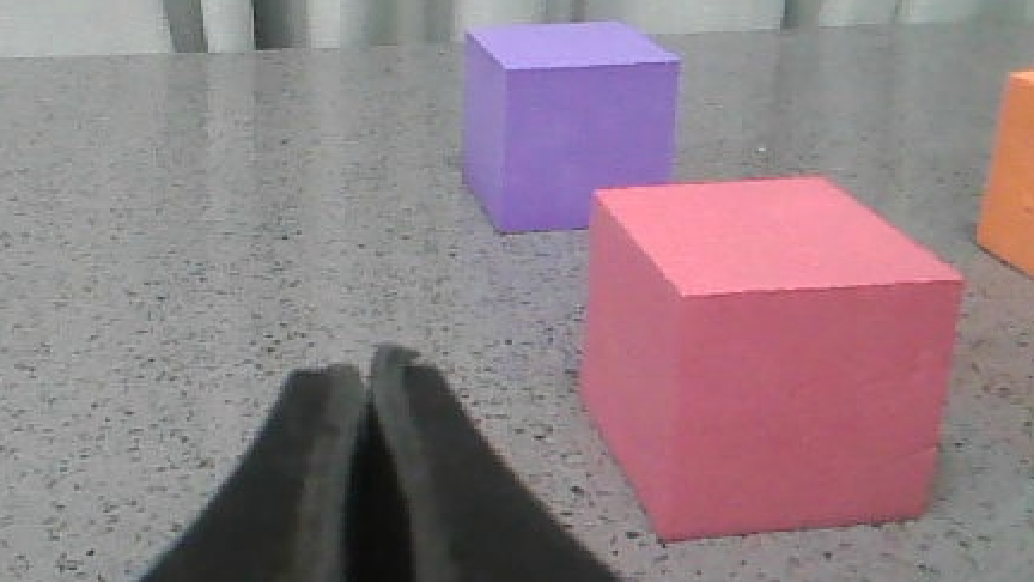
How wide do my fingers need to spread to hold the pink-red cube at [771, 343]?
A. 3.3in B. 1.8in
A

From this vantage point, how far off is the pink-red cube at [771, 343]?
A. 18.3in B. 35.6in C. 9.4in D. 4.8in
C

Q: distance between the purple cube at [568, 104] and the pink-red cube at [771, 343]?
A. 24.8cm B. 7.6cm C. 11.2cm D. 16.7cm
D

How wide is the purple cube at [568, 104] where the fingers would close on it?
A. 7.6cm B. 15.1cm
A

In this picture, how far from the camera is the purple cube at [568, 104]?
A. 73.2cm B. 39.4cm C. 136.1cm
B

